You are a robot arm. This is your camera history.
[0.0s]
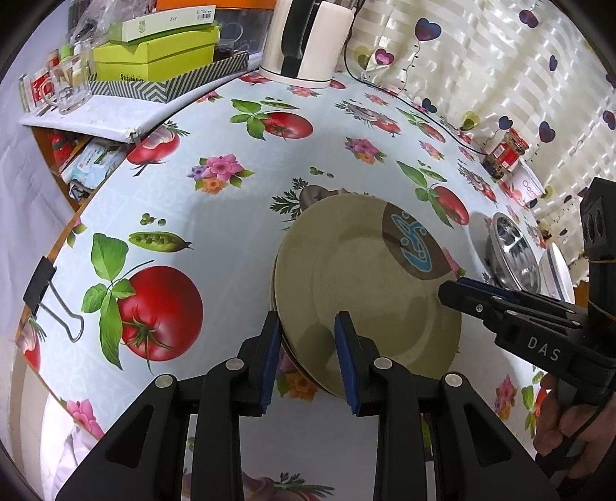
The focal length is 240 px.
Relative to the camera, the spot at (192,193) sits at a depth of 183 millimeters.
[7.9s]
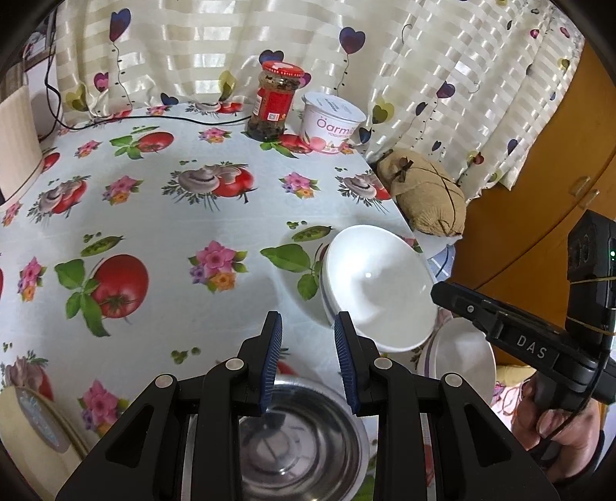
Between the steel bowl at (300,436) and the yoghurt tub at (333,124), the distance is 412 millimeters.
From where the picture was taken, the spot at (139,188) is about 235 millimeters away.
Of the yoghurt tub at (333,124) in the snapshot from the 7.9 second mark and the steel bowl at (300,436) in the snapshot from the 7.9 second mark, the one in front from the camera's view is the steel bowl.
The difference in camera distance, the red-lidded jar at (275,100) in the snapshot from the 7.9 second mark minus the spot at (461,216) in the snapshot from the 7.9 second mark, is -254 millimeters.
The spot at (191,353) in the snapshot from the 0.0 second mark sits 129 millimeters from the camera.
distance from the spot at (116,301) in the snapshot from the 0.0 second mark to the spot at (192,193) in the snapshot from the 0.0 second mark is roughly 109 millimeters
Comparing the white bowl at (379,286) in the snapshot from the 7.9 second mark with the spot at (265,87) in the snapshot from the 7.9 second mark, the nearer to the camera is the white bowl at (379,286) in the snapshot from the 7.9 second mark.
